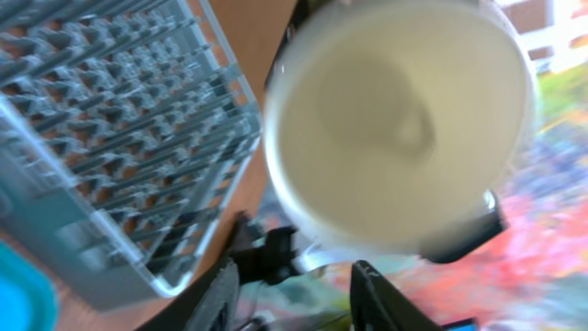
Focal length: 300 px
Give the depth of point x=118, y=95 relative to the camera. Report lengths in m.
0.434 m
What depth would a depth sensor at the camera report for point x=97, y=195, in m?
0.378 m
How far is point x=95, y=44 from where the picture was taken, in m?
0.413 m
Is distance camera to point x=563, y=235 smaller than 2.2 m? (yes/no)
yes
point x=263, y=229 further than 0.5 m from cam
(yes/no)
yes
